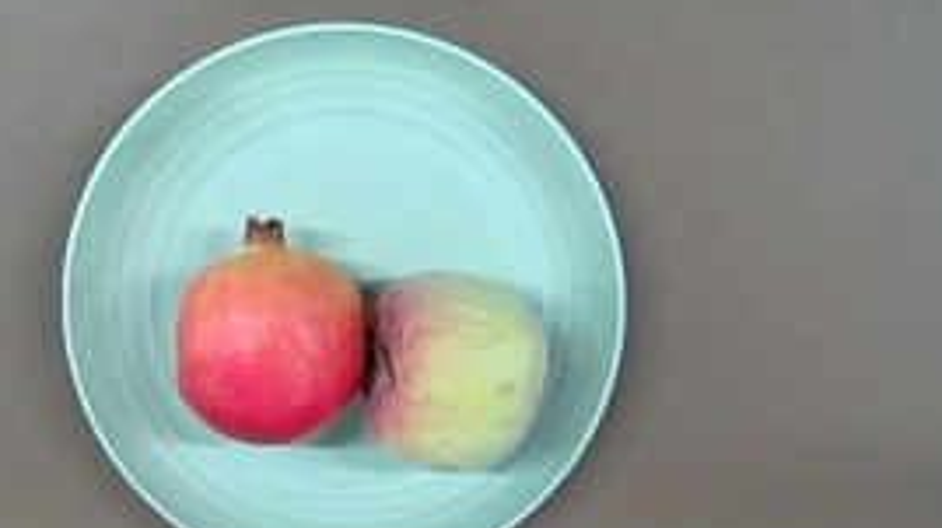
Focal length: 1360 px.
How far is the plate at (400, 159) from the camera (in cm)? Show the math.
True span ≈ 22.5 cm
Edges: (64, 304), (625, 304)
Span in pixels = 625 − 64 = 561 px
Distance from the camera = focal length × true span ÷ span in pixels = 1360 × 22.5 ÷ 561 = 54.5 cm
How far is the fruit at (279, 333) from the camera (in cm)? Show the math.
True span ≈ 7.6 cm
Edges: (204, 417), (338, 268)
Span in pixels = √((338 − 204)² + (417 − 268)²) = 200 px
Distance from the camera = focal length × true span ÷ span in pixels = 1360 × 7.6 ÷ 200 = 51.7 cm
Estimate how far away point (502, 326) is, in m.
0.51
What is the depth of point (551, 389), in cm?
55.7
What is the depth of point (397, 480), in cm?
57.3
